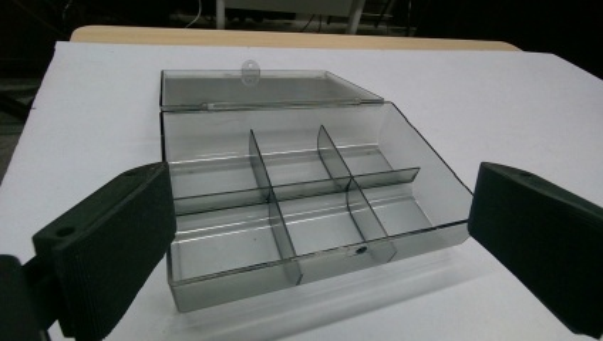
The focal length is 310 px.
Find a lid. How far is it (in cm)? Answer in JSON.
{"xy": [248, 88], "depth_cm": 31.5}
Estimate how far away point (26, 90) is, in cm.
110.5
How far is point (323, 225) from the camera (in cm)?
21.3
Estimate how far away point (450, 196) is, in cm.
21.2
